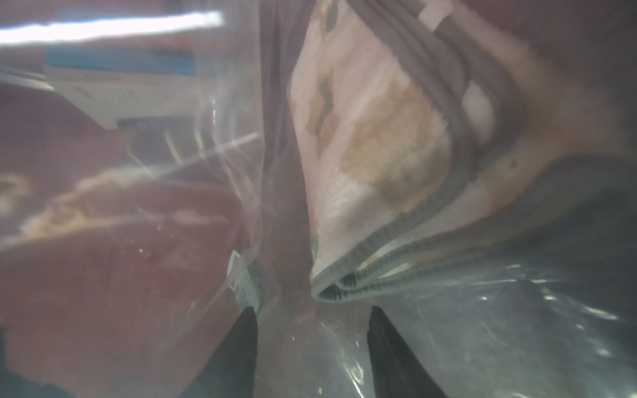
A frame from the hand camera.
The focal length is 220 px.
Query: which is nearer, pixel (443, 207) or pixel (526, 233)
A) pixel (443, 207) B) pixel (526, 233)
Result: B)
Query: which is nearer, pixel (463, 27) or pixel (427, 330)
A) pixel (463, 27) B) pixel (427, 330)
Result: A)
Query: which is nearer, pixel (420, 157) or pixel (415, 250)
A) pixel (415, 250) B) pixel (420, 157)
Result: B)
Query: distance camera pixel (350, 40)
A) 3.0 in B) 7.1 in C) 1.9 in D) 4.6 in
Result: B)
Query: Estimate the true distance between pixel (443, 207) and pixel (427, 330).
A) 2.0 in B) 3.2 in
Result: B)
